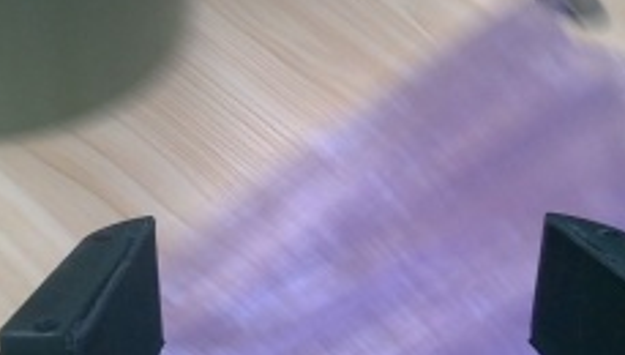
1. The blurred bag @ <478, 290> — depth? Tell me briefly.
The blurred bag @ <478, 290> lies at roughly 20.8 centimetres from the camera.
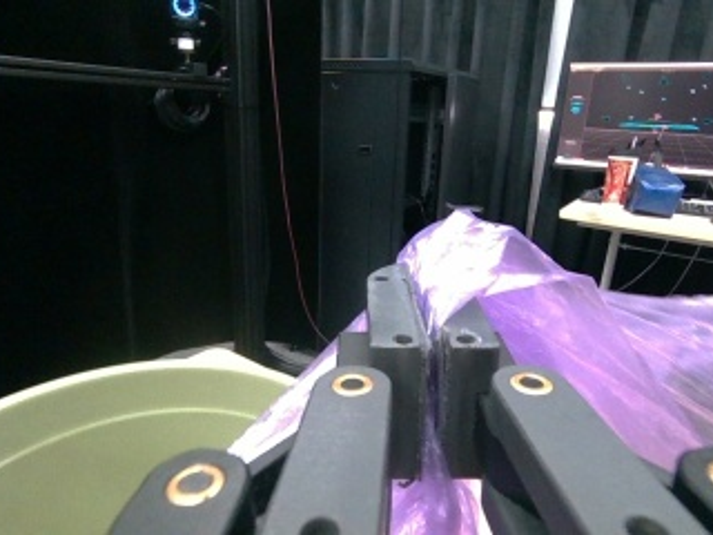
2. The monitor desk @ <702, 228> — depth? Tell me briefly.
The monitor desk @ <702, 228> lies at roughly 128.3 centimetres from the camera.
